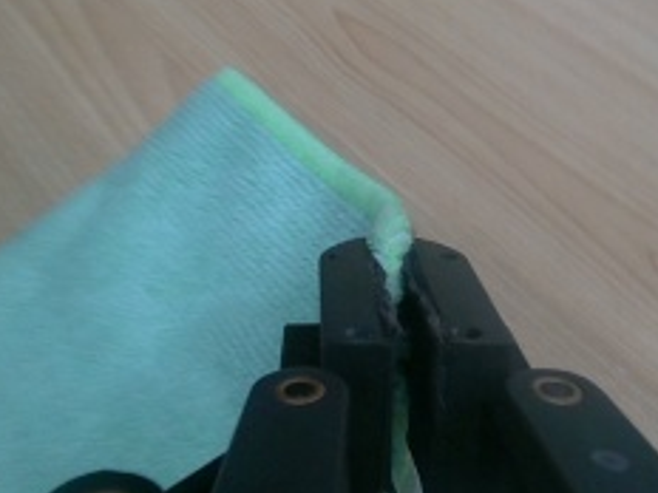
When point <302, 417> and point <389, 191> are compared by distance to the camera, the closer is point <302, 417>.
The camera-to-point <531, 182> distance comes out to 0.177 meters.
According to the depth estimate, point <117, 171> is 0.180 meters from the camera.
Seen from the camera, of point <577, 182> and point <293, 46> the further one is point <293, 46>.
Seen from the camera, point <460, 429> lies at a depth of 0.078 meters.
